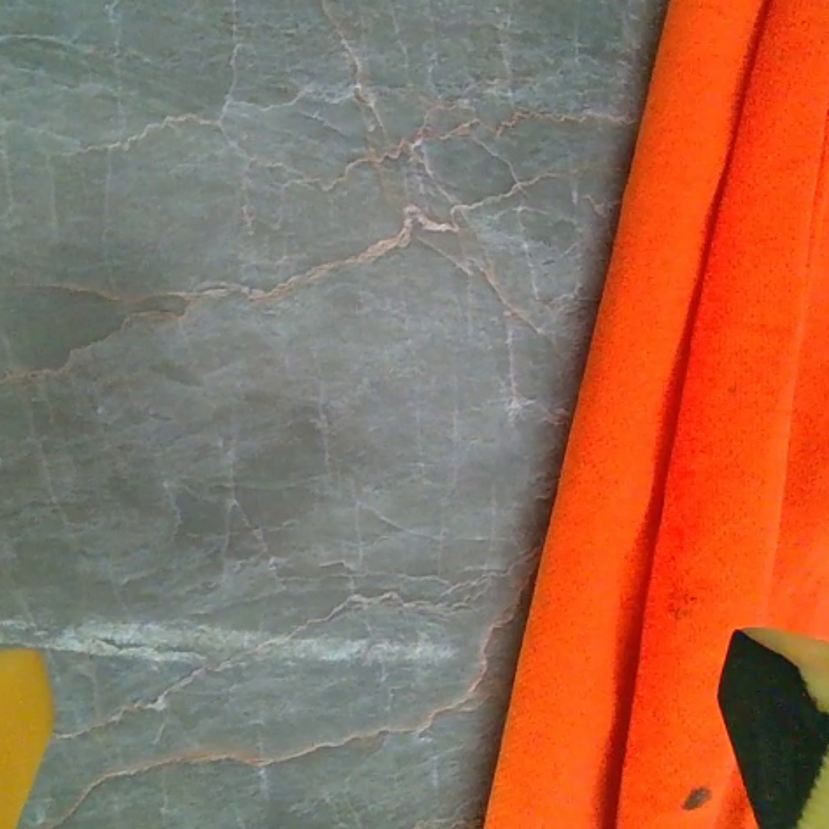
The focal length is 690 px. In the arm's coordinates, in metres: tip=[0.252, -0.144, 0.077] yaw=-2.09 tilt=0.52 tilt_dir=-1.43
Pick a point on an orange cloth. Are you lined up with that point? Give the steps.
Orange cloth: pixel (751, 428)
Spot straight below the gripper: (261, 529)
Error right in the picture ≈ 0.123 m
Error up in the picture ≈ 0.016 m
Picture right, in the arm's axes = (cos(yaw), sin(yaw)) = (cos(-2.09), sin(-2.09)) = (-0.496, -0.868)
Picture up, in the arm's axes = (-sin(yaw), cos(yaw)) = (0.868, -0.496)
Move = error right × picture right + error up × picture up = 0.123 × (-0.496, -0.868) + 0.016 × (0.868, -0.496) = (-0.047, -0.115) m
Goal = tip + move = (0.252, -0.144) + (-0.047, -0.115) = (0.205, -0.259) m
Distance to move = √((-0.047)² + (-0.115)²) = 0.124 m
Lined up (within 0.02 m)? 0.124 ≥ 0.02, so no
